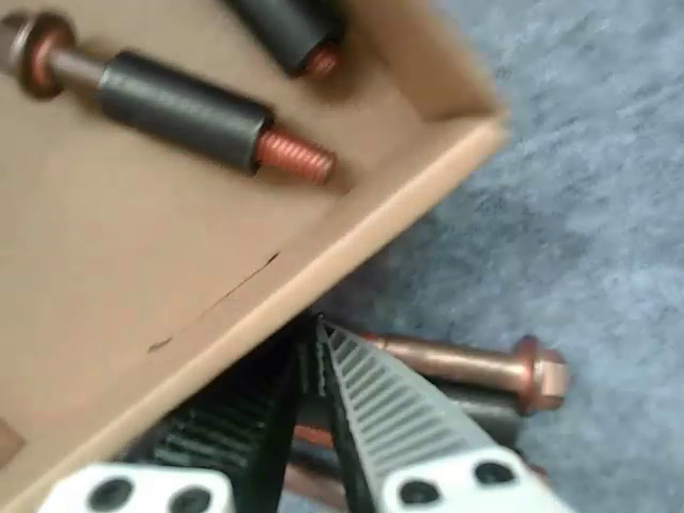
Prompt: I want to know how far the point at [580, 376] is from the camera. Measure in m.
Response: 0.130

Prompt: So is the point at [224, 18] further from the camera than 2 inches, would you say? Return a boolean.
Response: true

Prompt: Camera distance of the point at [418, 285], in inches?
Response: 5.0

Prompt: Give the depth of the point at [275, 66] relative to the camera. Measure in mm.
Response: 119

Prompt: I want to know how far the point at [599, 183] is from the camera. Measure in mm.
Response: 119

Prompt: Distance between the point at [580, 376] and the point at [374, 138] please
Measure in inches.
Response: 3.3

